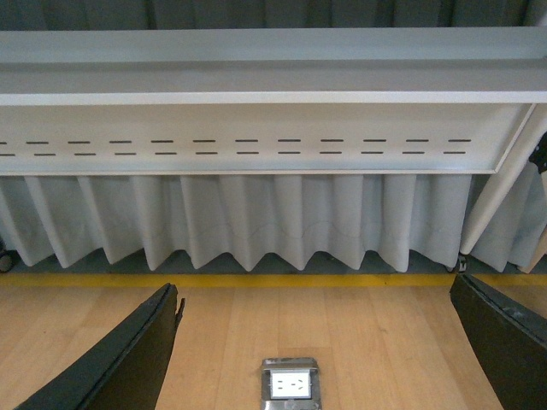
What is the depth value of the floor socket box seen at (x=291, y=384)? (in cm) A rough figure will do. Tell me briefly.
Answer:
Looking through the camera, the floor socket box seen at (x=291, y=384) is about 64 cm away.
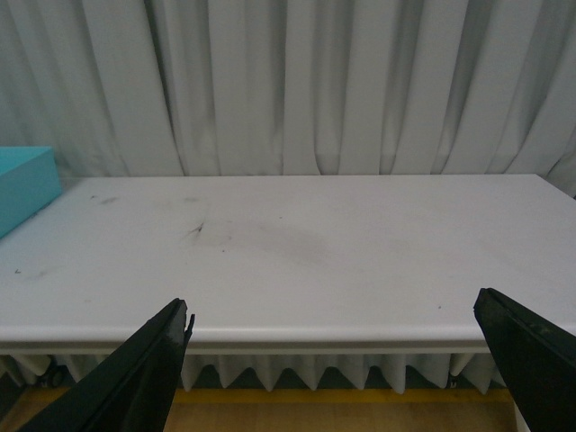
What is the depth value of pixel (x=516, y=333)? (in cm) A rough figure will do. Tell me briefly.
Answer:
Looking through the camera, pixel (x=516, y=333) is about 8 cm away.
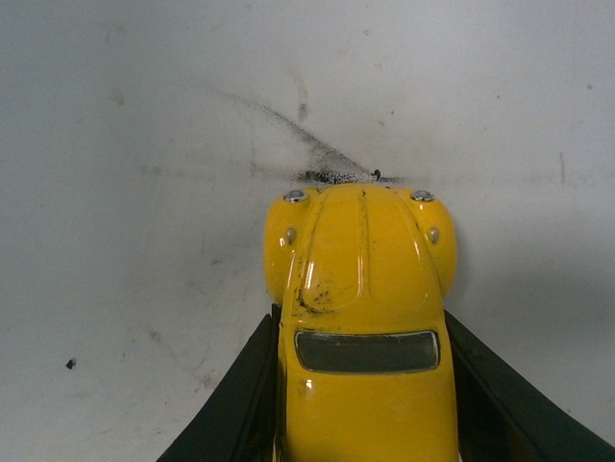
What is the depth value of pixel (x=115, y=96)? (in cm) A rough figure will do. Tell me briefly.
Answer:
Looking through the camera, pixel (x=115, y=96) is about 11 cm away.
